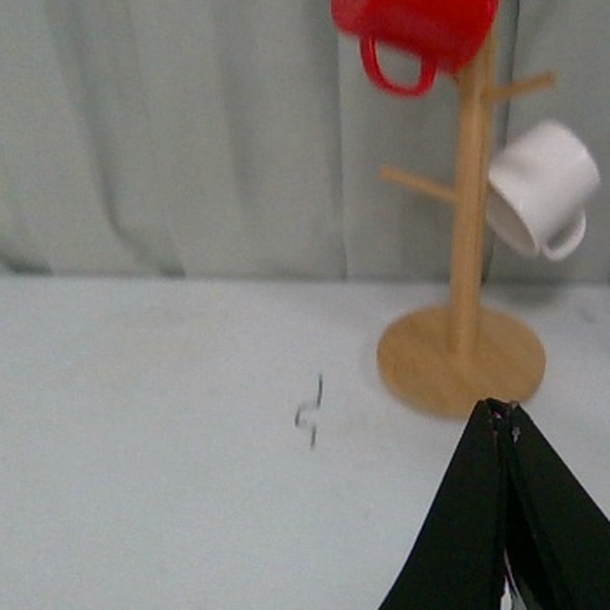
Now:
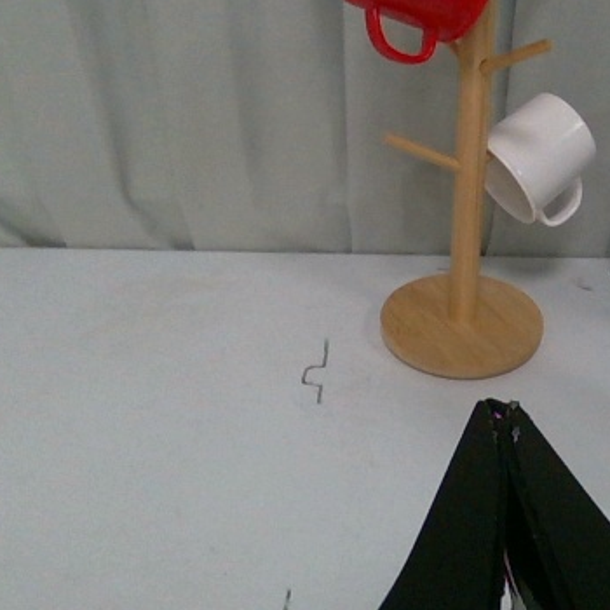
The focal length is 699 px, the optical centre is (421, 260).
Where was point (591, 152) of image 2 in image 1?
[596, 184]
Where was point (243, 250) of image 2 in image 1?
[235, 277]
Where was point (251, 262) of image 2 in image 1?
[244, 290]
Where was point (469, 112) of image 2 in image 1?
[469, 144]
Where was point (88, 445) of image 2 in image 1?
[69, 493]
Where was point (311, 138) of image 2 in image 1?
[304, 165]
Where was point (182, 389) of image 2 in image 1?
[169, 431]
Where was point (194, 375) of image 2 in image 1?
[182, 415]
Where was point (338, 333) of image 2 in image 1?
[333, 368]
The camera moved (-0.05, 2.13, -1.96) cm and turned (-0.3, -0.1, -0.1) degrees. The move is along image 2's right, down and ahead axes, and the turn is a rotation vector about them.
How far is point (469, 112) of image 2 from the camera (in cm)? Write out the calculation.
Same point in image 1: (469, 144)
Lens distortion: small
With the camera's turn undone = (469, 144) rotated by (0.3, 0.1, 0.1) degrees = (470, 140)
Parallax in y = 140 - 112 = 28 px
Pixels from centre = 140 - 260 = -120 px
Depth = (focal length × move down - pixels from centre × move ahead) / parallax = (699 × 2.13 - (-120) × (-1.96)) / 28 = (1488.87 - 235.2) / 28 = 1253.67 / 28 = 44.8 cm
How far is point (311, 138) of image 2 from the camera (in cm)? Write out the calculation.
Same point in image 1: (304, 165)
Lens distortion: small
With the camera's turn undone = (304, 165) rotated by (0.3, 0.1, 0.1) degrees = (305, 161)
Parallax in y = 161 - 138 = 23 px
Pixels from centre = 161 - 260 = -99 px
Depth = (focal length × move down - pixels from centre × move ahead) / parallax = (699 × 2.13 - (-99) × (-1.96)) / 23 = (1488.87 - 194.04) / 23 = 1294.83 / 23 = 56.3 cm
